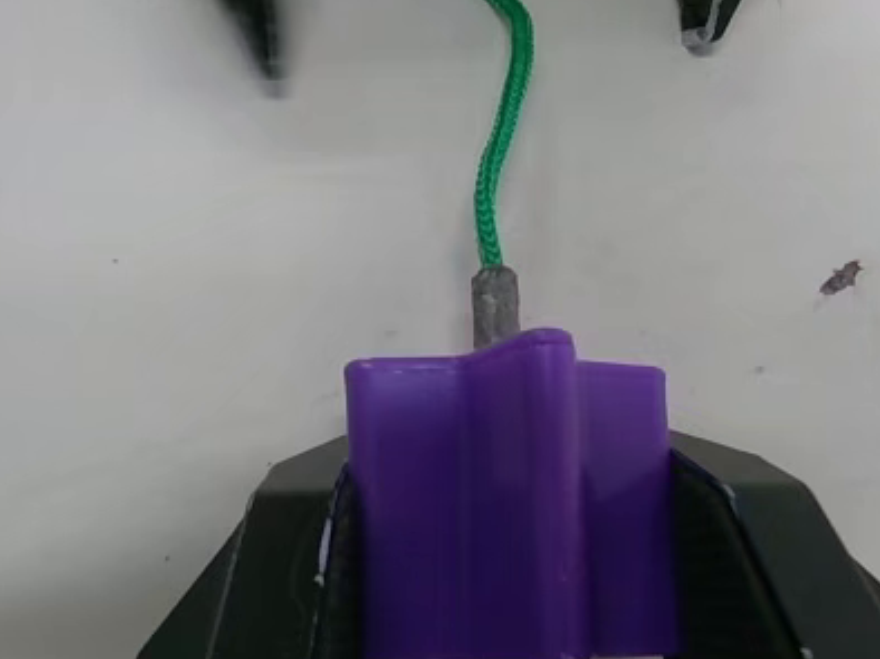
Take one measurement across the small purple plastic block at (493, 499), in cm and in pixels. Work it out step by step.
Actual size ≈ 2.9 cm
Edges: (361, 506), (667, 491)
Size in pixels = sqrt((667 - 361)^2 + (506 - 491)^2) = 306 px
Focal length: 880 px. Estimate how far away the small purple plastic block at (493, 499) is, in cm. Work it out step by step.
Distance = focal length * actual size / size in pixels = 880 * 2.9 / 306 = 8.3 cm
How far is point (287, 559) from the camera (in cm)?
6.9
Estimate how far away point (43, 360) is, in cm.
10.4
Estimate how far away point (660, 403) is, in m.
0.09
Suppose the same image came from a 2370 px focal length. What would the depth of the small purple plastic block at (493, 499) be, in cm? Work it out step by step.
Distance = focal length * actual size / size in pixels = 2370 * 2.9 / 306 = 22.5 cm
